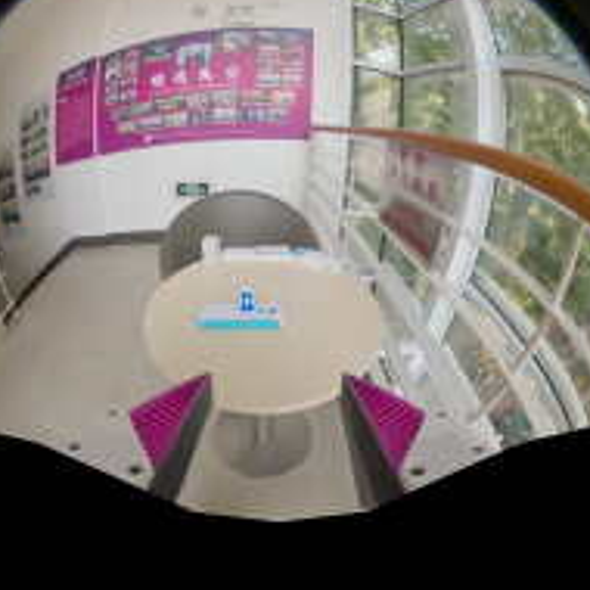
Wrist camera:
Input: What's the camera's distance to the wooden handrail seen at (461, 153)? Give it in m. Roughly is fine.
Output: 0.43 meters
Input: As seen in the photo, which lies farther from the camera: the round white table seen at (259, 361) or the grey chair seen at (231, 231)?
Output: the grey chair
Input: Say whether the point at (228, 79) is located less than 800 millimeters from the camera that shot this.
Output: no
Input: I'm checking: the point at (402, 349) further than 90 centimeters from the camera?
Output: yes
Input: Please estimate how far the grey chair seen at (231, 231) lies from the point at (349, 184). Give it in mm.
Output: 1718 millimeters
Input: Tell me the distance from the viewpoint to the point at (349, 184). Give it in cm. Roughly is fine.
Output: 263 centimeters
